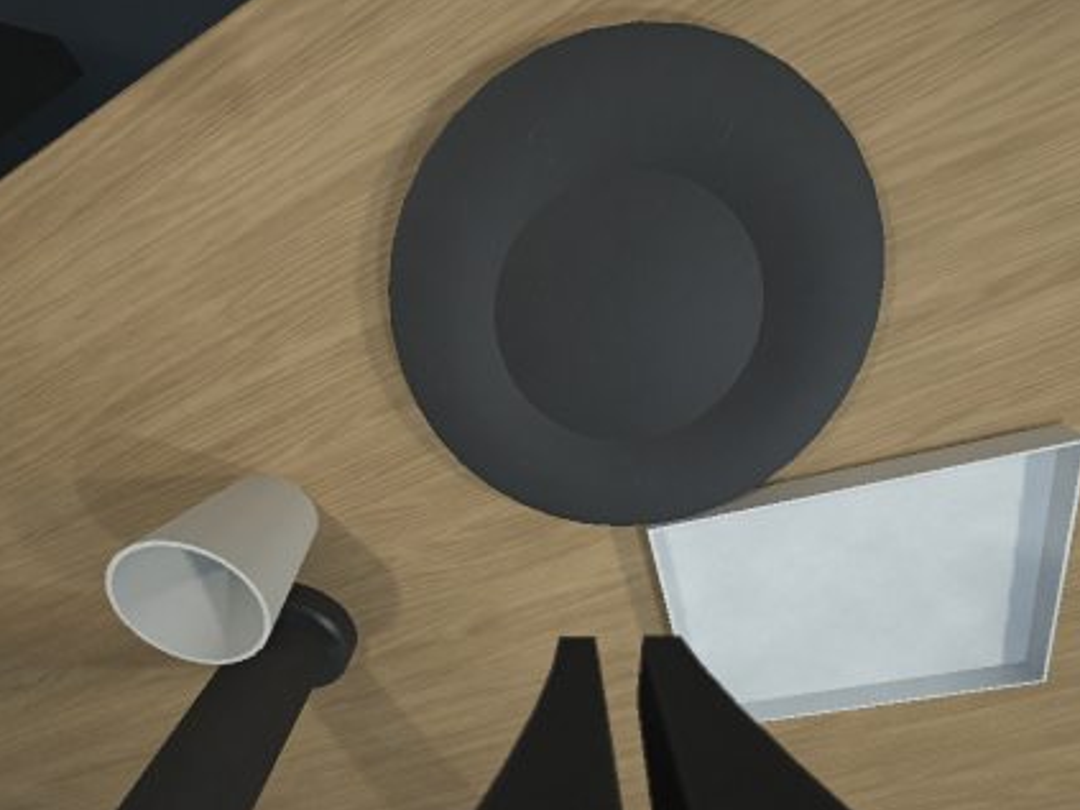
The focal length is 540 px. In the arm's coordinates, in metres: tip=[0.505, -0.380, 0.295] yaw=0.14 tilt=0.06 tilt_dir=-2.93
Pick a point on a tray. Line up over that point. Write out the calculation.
Tray: pixel (882, 576)
Going straight down, the gripper lands at: (589, 318)
Offset right in the image ≈ 0.192 m
Offset up in the image ≈ -0.164 m
Image right, in the arm's axes = (cos(yaw), sin(yaw)) = (cos(0.14), sin(0.14)) = (0.990, 0.140)
Image up, in the arm's axes = (-sin(yaw), cos(yaw)) = (-0.140, 0.990)
Move = offset right × image right + offset up × image up = 0.192 × (0.990, 0.140) + (-0.164) × (-0.140, 0.990) = (0.213, -0.135) m
Target = tip + move = (0.505, -0.380) + (0.213, -0.135) = (0.718, -0.515) m
Length of the move = √(0.213² + (-0.135)²) = 0.252 m
Lined up before moving (within 0.02 m)? 0.252 ≥ 0.02, so no
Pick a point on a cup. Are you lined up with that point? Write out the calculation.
Cup: pixel (200, 588)
Going straight down, the gripper lands at: (589, 318)
Offset right in the image ≈ -0.226 m
Offset up in the image ≈ -0.147 m
Image right, in the arm's axes = (cos(yaw), sin(yaw)) = (cos(0.14), sin(0.14)) = (0.990, 0.140)
Image up, in the arm's axes = (-sin(yaw), cos(yaw)) = (-0.140, 0.990)
Move = offset right × image right + offset up × image up = -0.226 × (0.990, 0.140) + (-0.147) × (-0.140, 0.990) = (-0.203, -0.177) m
Target = tip + move = (0.505, -0.380) + (-0.203, -0.177) = (0.302, -0.557) m
Length of the move = √((-0.203)² + (-0.177)²) = 0.269 m
Lined up (within 0.02 m)? 0.269 ≥ 0.02, so no
